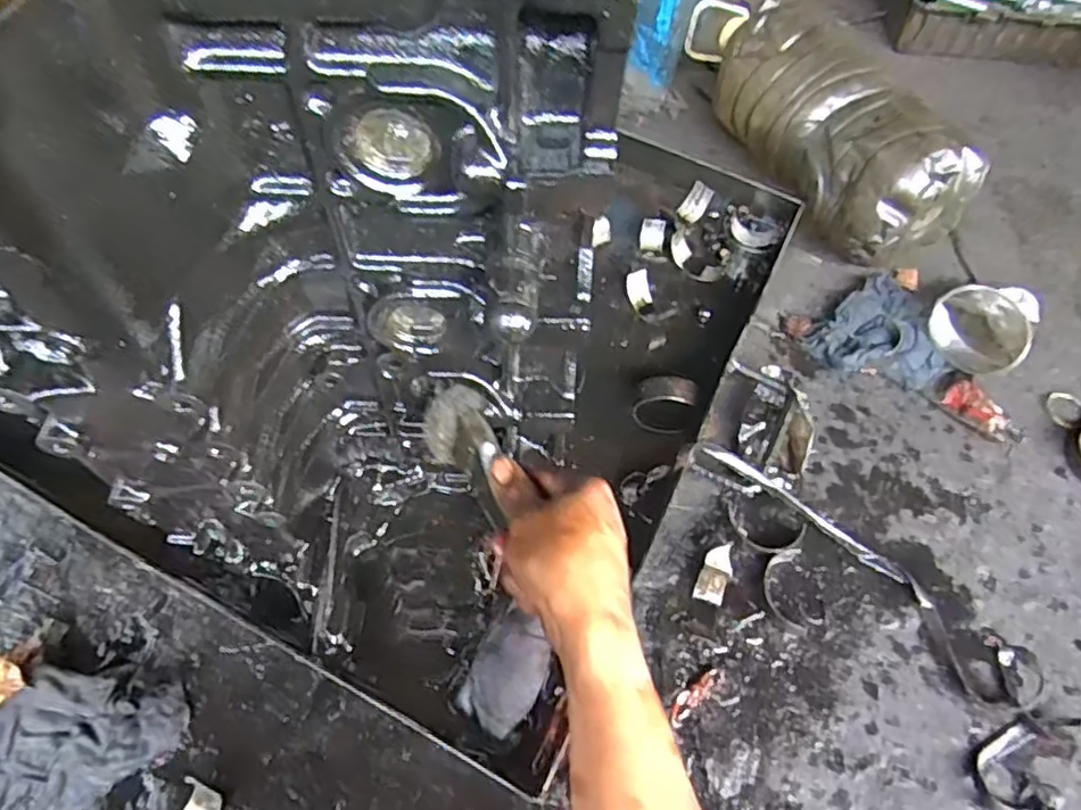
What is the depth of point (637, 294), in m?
0.76
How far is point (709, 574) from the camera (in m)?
0.60
